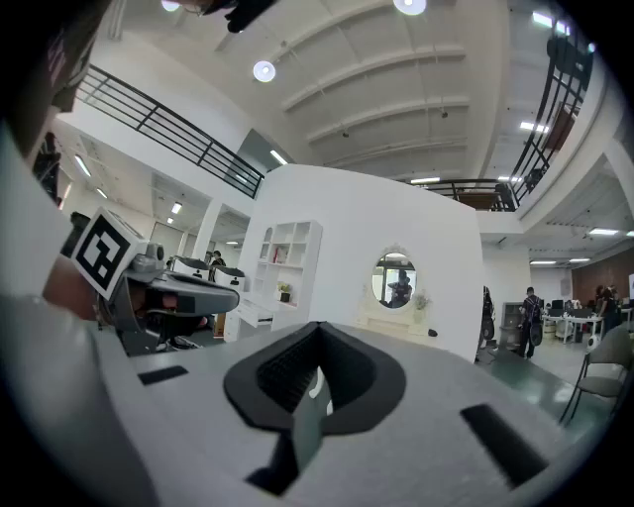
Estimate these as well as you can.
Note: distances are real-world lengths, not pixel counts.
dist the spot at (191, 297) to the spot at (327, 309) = 5.6 feet.
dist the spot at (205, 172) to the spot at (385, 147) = 17.5 feet.
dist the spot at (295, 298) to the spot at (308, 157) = 16.9 feet.
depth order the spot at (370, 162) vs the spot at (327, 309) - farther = The spot at (370, 162).
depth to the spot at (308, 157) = 16.6 feet.
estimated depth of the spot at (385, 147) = 14.1 feet.
